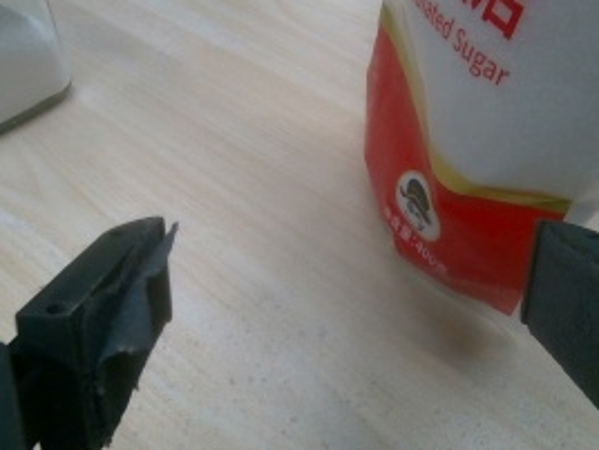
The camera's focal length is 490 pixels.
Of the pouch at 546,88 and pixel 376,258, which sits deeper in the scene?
pixel 376,258
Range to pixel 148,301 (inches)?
About 3.2 in from the camera.
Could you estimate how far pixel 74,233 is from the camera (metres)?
Pixel 74,233 sits about 0.184 m away.
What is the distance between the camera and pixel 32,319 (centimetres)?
About 6.3 cm from the camera.
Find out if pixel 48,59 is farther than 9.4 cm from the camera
Yes.
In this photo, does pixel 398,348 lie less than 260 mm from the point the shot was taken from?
Yes.
